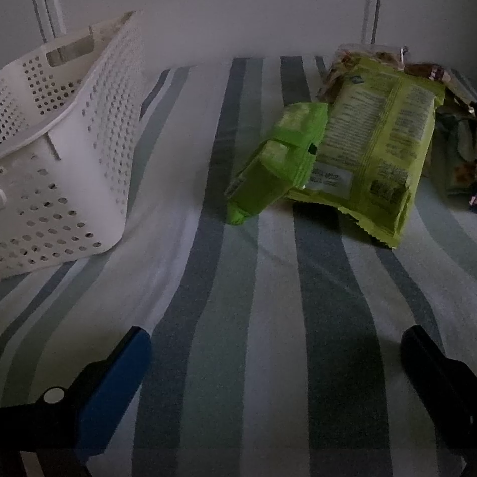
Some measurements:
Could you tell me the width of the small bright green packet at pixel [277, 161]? 1.3 inches
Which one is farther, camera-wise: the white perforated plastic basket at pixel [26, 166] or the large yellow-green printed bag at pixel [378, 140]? The large yellow-green printed bag
